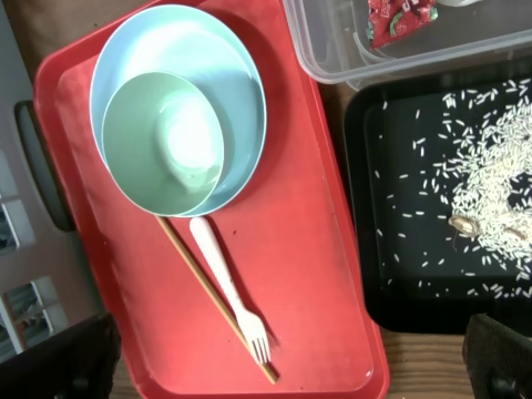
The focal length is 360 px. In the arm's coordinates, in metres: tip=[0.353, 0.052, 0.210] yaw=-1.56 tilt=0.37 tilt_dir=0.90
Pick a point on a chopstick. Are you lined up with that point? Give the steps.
Chopstick: at (177, 243)
Where the gripper would land: (367, 194)
Error right in the image ≈ -0.187 m
Error up in the image ≈ -0.064 m
Image right, in the arm's axes = (cos(yaw), sin(yaw)) = (cos(-1.56), sin(-1.56)) = (0.011, -1.000)
Image up, in the arm's axes = (-sin(yaw), cos(yaw)) = (1.000, 0.011)
Move = error right × image right + error up × image up = -0.187 × (0.011, -1.000) + (-0.064) × (1.000, 0.011) = (-0.066, 0.186) m
Goal = tip + move = (0.353, 0.052) + (-0.066, 0.186) = (0.287, 0.238) m
Distance to move = √((-0.066)² + 0.186²) = 0.197 m
Lined up (within 0.02 m)? 0.197 ≥ 0.02, so no
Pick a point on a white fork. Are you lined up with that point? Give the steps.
White fork: at (252, 326)
Where the gripper would land: (367, 194)
Error right in the image ≈ -0.107 m
Error up in the image ≈ -0.142 m
Image right, in the arm's axes = (cos(yaw), sin(yaw)) = (cos(-1.56), sin(-1.56)) = (0.011, -1.000)
Image up, in the arm's axes = (-sin(yaw), cos(yaw)) = (1.000, 0.011)
Move = error right × image right + error up × image up = -0.107 × (0.011, -1.000) + (-0.142) × (1.000, 0.011) = (-0.143, 0.105) m
Goal = tip + move = (0.353, 0.052) + (-0.143, 0.105) = (0.210, 0.157) m
Distance to move = √((-0.143)² + 0.105²) = 0.177 m
Lined up (within 0.02 m)? 0.177 ≥ 0.02, so no
